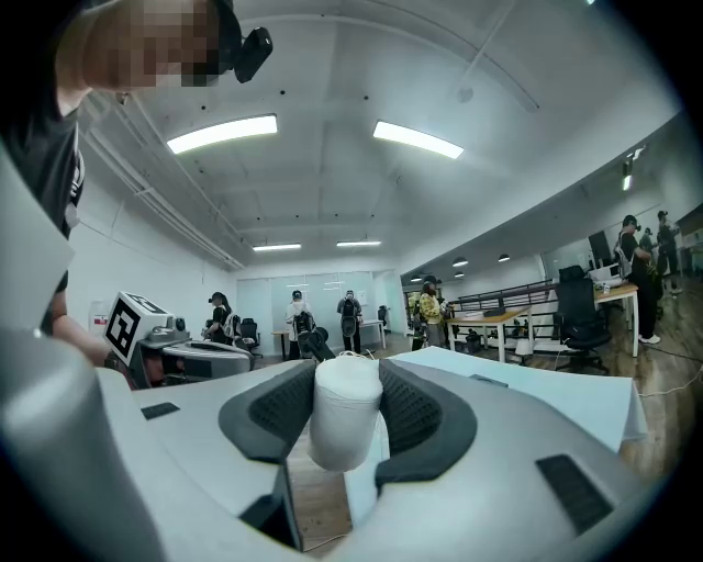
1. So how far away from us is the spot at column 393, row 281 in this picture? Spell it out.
five hundred eighty-six centimetres
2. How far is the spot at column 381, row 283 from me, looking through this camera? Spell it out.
six hundred two centimetres
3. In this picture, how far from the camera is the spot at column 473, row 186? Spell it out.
two hundred fifty-two centimetres
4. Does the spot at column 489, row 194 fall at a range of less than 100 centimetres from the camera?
nope
